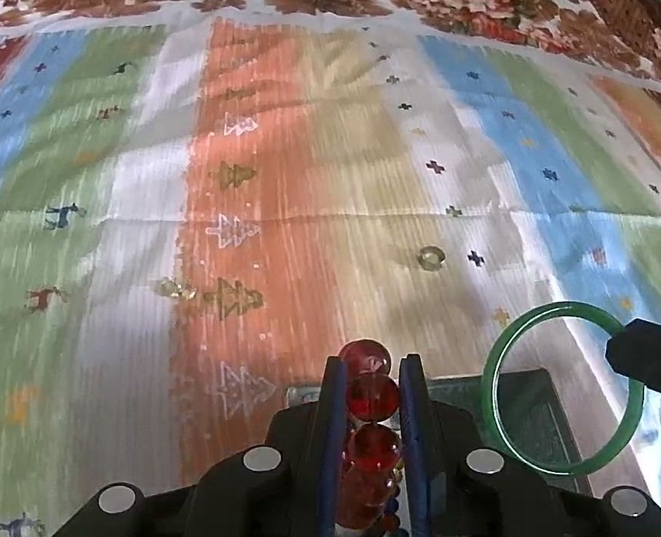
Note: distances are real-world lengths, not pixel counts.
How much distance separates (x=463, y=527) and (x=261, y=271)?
0.29m

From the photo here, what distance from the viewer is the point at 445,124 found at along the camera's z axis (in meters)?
0.50

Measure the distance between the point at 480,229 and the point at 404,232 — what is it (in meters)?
0.07

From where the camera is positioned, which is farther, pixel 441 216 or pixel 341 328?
pixel 441 216

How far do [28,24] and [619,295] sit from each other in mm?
884

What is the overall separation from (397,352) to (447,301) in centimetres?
6.1

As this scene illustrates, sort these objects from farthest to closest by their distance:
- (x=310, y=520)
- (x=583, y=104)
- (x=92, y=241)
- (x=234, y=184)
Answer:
(x=583, y=104) → (x=234, y=184) → (x=92, y=241) → (x=310, y=520)

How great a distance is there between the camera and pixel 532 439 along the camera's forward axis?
0.23 metres

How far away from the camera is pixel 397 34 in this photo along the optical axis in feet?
2.16

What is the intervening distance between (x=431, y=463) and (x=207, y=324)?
0.25 meters

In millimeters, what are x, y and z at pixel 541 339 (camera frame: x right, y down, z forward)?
(159, 55, 329)

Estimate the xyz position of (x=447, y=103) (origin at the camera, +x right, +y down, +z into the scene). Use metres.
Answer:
(0.139, -0.200, 0.532)

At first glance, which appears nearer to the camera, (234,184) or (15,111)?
(234,184)

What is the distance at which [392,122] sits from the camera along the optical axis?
488mm

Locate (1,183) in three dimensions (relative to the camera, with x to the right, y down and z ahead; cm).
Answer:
(-30.9, -7.6, 35.5)

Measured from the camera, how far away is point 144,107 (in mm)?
455

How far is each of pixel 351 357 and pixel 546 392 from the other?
0.15m

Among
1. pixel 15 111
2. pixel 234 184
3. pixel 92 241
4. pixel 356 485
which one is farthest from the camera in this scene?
pixel 15 111

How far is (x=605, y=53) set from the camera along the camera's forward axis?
2.692 feet

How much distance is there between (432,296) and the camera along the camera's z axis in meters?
0.34

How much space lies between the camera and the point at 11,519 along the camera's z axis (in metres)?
0.19

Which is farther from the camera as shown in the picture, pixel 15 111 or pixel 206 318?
pixel 15 111

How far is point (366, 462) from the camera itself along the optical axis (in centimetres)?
11.3
